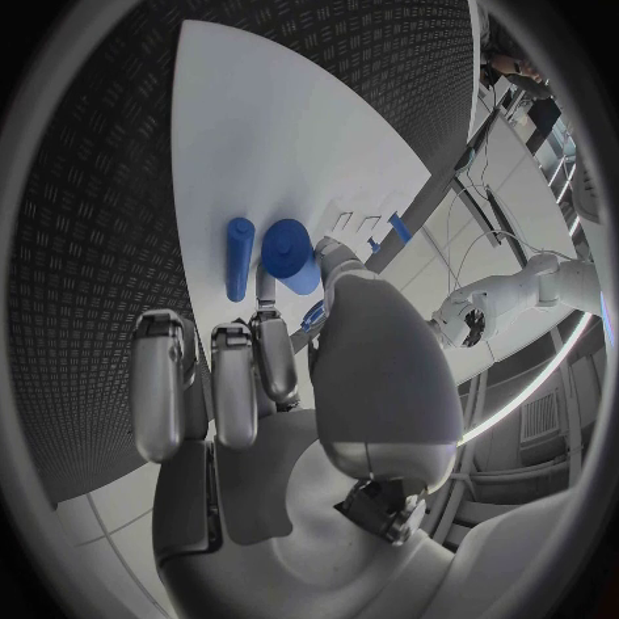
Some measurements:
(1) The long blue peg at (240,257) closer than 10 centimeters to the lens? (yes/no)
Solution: yes
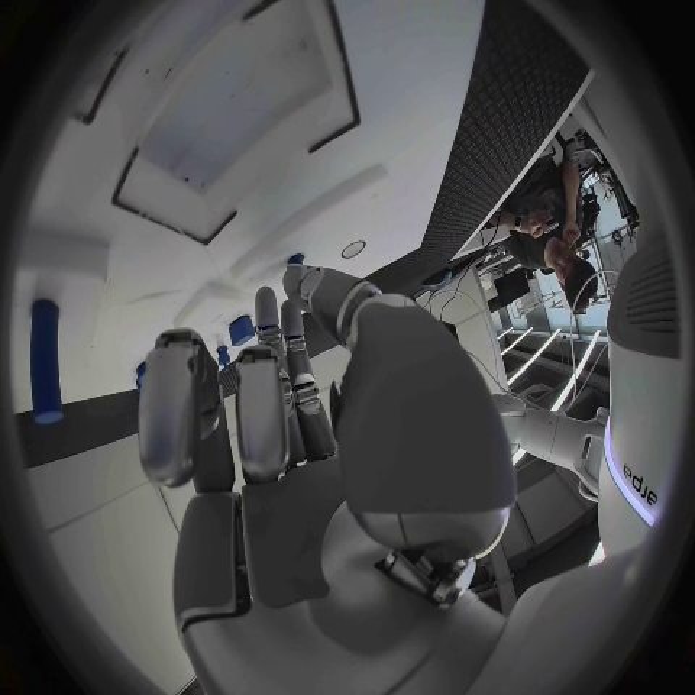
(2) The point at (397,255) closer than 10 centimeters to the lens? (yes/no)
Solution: no
